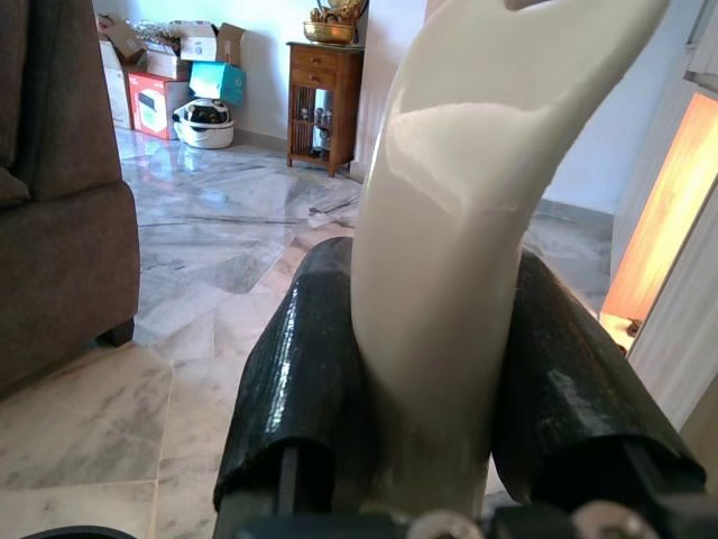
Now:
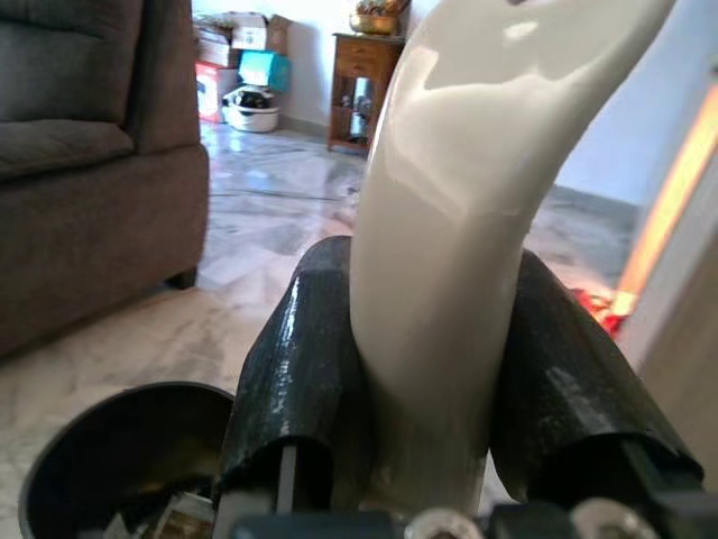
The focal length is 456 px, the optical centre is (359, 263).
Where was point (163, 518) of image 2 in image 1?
out of view
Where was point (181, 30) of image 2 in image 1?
[84, 49]
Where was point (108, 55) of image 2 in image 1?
out of view
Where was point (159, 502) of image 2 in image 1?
out of view
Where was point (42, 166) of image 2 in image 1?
out of view
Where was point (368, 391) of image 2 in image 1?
on the gripper
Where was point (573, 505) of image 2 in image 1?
on the gripper
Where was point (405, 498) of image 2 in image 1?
on the gripper
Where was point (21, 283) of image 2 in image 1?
out of view
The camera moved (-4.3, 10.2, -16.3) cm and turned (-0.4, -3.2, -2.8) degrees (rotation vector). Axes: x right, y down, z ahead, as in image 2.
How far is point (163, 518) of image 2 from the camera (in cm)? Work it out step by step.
In image 1: out of view, so can't triangulate
Depth ≈ 80.3 cm
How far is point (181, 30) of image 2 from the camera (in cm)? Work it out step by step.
In image 1: (84, 49)
Lens distortion: small
Without the rotation = (84, 49) rotated by (0.4, 3.2, 2.8) degrees = (127, 39)
Disparity in x = 127 - 181 = -54 px
Pixels from centre = 127 - 359 = -232 px
Depth = (focal length × move right - pixels from centre × move ahead) / disparity = (456 × (-4.3) - (-232) × (-16.3)) / (-54) = (-1960.8 - 3781.6) / (-54) = -5742.4 / (-54) = 106.3 cm
